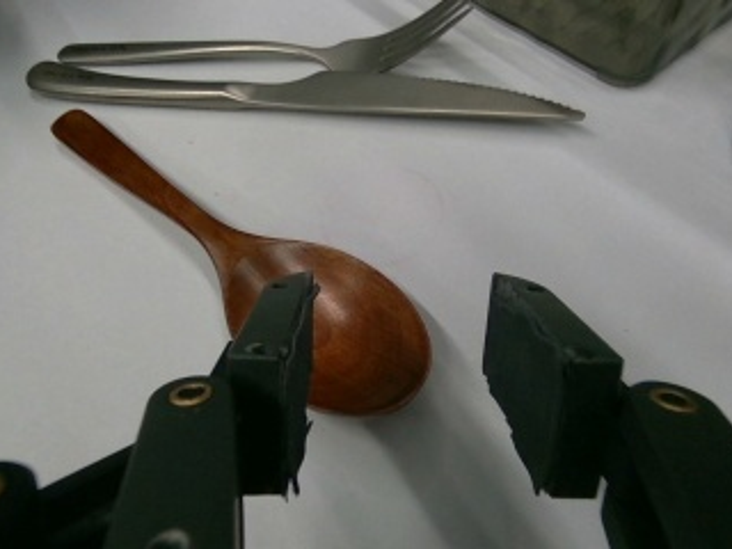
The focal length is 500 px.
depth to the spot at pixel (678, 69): 6.7 inches
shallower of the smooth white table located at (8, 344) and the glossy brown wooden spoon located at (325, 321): The glossy brown wooden spoon
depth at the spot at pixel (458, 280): 5.6 inches
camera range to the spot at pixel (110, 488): 2.5 inches
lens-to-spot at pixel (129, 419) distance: 5.3 inches
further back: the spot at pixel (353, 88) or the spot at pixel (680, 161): The spot at pixel (353, 88)
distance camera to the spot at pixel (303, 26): 8.5 inches
